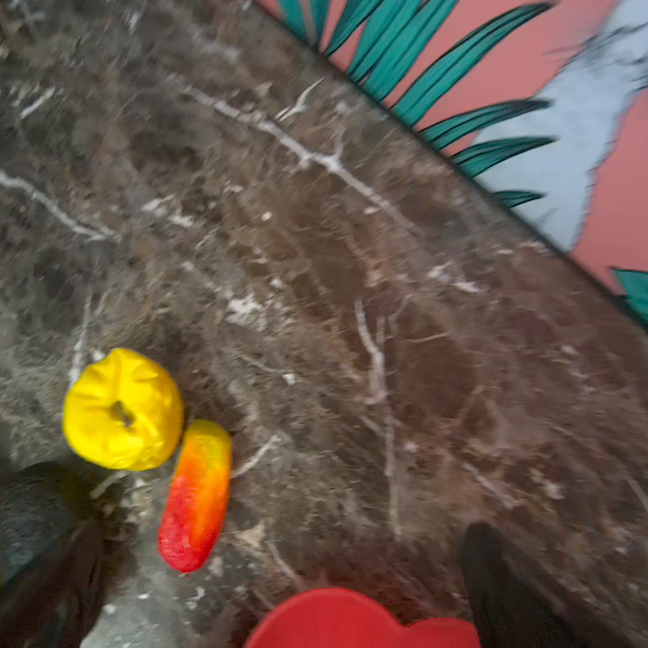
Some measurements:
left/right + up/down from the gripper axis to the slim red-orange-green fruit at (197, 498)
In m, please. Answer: Left: 0.046 m / down: 0.092 m.
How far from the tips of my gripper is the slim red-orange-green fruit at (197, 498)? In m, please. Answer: Approx. 0.136 m.
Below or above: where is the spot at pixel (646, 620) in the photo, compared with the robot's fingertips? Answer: Below.
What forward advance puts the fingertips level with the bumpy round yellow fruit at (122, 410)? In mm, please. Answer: Approx. 104 mm.
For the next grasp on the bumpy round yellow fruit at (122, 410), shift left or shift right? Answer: Left.
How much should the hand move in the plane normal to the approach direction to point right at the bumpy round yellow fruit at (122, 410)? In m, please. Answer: Left: 0.086 m / down: 0.044 m.
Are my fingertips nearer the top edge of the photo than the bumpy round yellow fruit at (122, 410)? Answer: No.
